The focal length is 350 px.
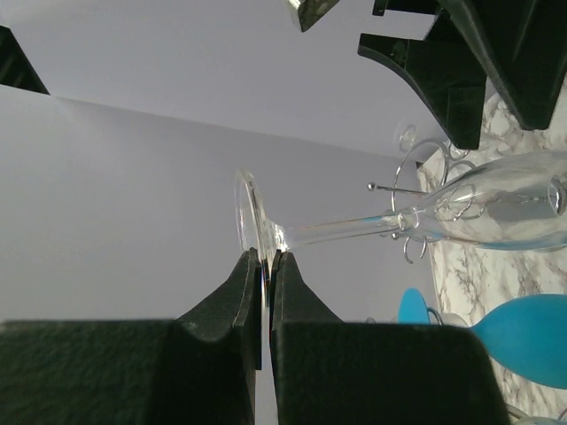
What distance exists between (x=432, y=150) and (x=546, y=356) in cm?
74.3

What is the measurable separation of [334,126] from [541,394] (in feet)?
2.167

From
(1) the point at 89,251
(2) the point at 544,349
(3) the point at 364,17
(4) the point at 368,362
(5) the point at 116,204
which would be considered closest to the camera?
(4) the point at 368,362

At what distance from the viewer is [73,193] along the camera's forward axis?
713mm

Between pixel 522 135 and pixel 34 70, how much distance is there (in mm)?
991

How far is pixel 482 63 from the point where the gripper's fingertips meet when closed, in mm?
147

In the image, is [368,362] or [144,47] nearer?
[368,362]

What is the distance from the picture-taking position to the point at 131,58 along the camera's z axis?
703 millimetres

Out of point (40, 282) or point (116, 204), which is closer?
point (40, 282)

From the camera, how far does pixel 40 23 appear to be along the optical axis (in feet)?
2.102

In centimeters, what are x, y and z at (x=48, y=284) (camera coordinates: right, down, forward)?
(-43.9, 12.5, 63.2)

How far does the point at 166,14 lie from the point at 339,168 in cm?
51.5

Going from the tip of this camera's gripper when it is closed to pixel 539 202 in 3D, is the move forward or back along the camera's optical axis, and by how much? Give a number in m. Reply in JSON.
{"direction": "forward", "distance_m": 0.024}

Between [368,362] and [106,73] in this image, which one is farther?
[106,73]

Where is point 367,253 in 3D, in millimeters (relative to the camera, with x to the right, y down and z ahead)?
(191, 87, 823)

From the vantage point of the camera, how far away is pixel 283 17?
0.616m

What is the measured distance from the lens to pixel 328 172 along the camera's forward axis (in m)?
0.892

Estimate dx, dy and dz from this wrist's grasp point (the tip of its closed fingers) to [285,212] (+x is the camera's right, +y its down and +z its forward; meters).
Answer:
(0.005, -0.028, 0.664)

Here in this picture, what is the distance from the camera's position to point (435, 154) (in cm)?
88.1

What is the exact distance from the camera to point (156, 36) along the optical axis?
658mm

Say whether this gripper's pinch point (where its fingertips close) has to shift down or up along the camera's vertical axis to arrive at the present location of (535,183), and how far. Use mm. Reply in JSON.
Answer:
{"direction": "up", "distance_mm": 36}

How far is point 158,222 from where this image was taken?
0.731m

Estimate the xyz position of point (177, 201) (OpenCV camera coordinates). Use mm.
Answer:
(-239, -34, 760)

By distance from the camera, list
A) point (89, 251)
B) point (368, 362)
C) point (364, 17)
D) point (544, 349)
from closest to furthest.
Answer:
1. point (368, 362)
2. point (544, 349)
3. point (364, 17)
4. point (89, 251)

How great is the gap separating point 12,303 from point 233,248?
405 mm

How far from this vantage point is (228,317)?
0.260 ft

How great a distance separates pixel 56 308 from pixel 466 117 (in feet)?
2.299
